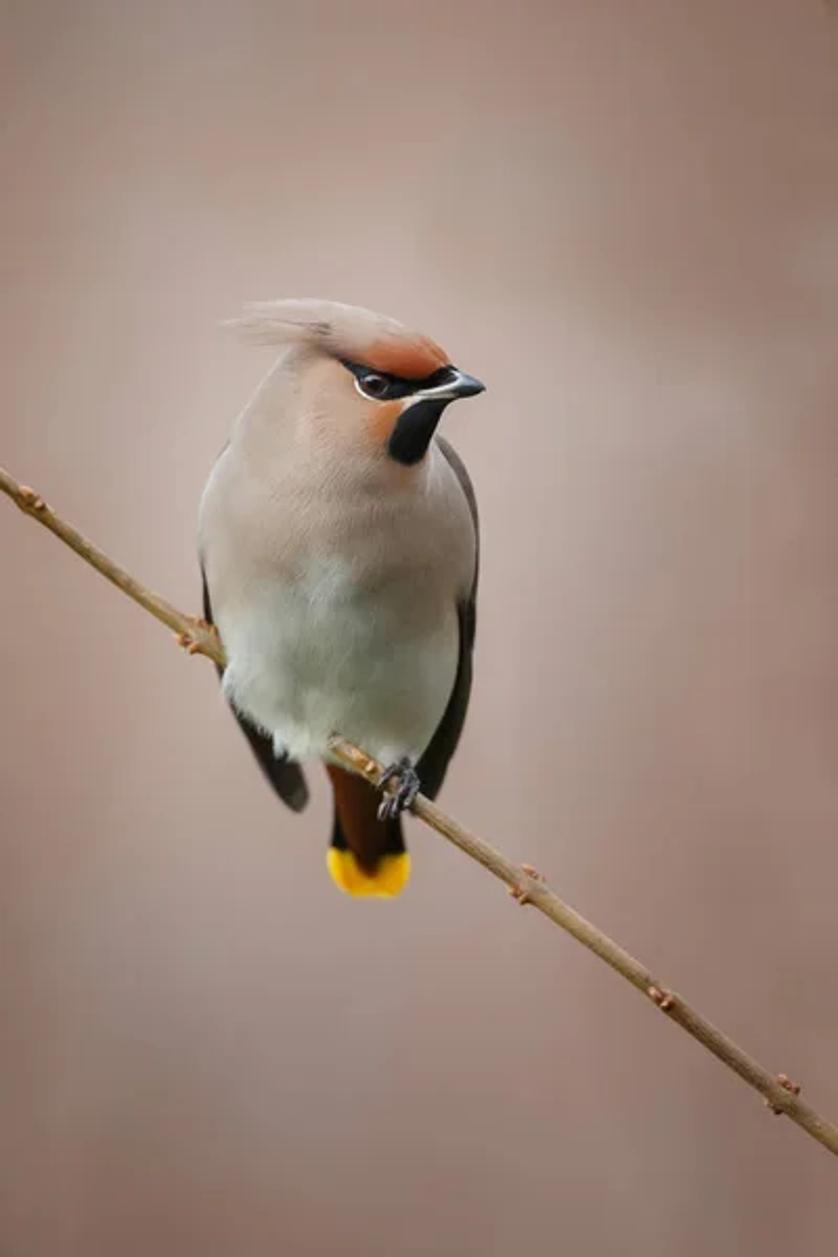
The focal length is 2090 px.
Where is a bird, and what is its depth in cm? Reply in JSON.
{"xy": [344, 568], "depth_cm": 52.0}
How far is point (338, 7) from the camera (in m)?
0.601
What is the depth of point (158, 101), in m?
0.613
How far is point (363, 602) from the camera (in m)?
0.528
